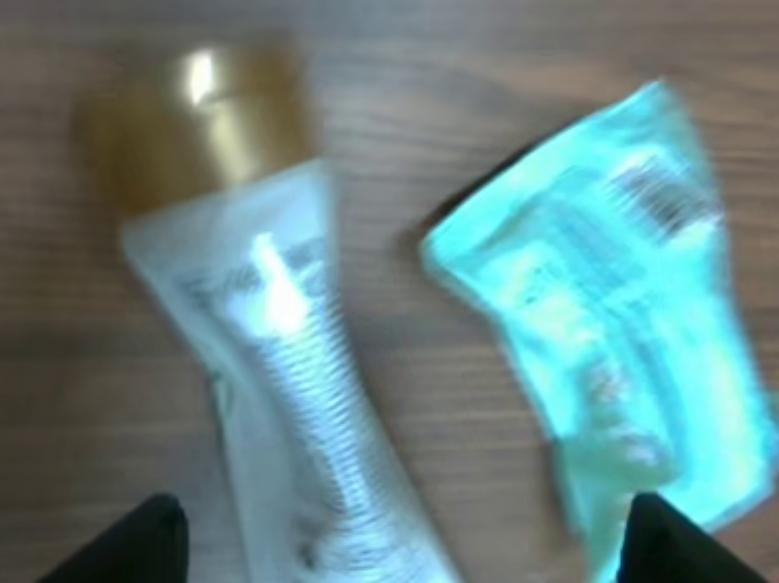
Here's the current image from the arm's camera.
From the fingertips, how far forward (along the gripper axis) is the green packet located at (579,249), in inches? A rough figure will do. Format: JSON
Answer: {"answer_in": 4}
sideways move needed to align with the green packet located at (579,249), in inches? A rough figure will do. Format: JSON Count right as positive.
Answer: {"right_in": 2}
